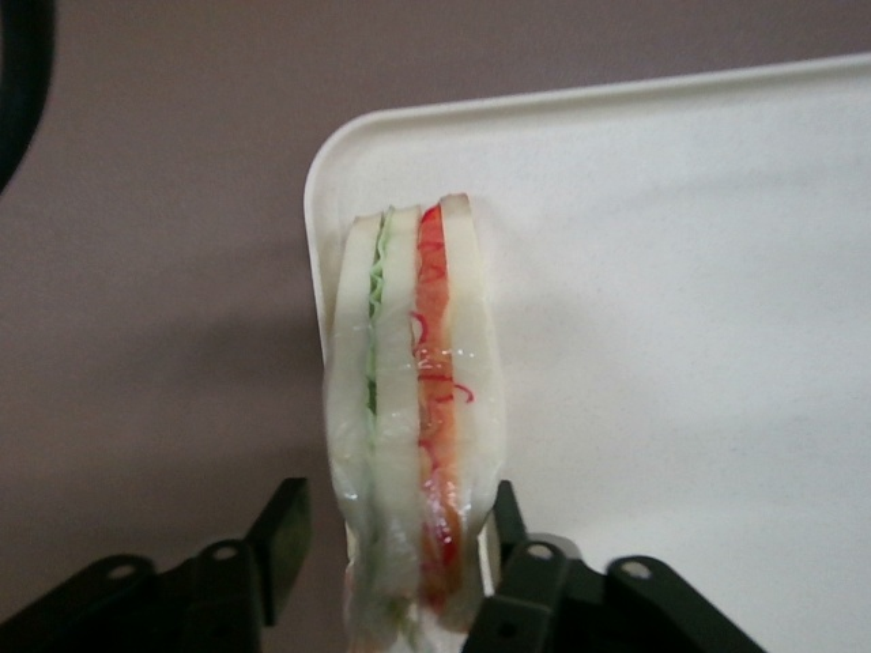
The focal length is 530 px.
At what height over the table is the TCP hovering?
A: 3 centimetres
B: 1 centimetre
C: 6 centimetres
C: 6 centimetres

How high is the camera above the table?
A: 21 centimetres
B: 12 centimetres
A: 21 centimetres

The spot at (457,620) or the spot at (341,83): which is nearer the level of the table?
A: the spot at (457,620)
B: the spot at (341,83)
B: the spot at (341,83)

